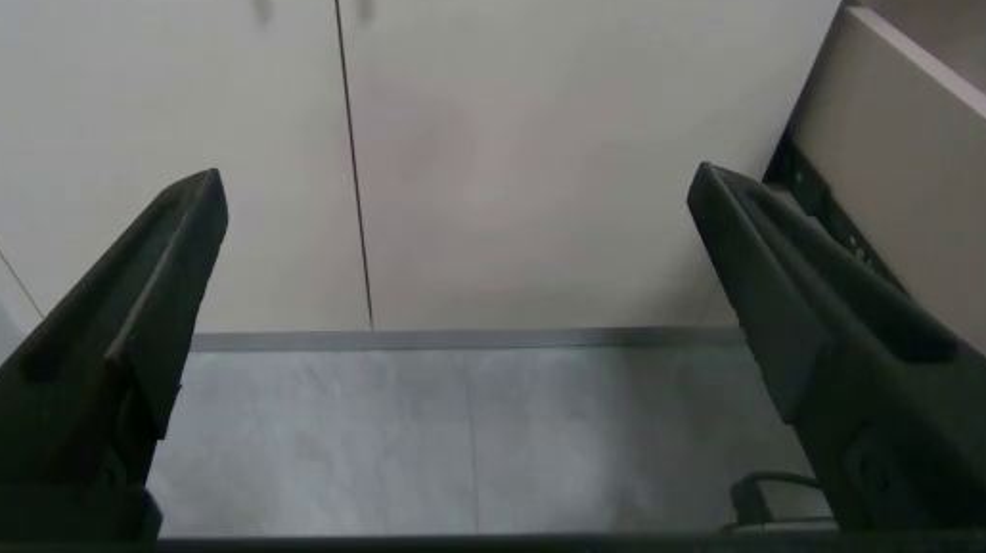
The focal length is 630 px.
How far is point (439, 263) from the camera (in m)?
0.68
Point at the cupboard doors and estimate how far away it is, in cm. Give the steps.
Position in the image: (439, 94)
Edges: (351, 96), (797, 96)
Apparent size = 797 - 351 = 446 px
Real size ≈ 38.3 cm
Distance = focal length · real size / apparent size = 630 · 38.3 / 446 = 54.1 cm
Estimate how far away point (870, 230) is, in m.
0.49
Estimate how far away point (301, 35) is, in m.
0.49
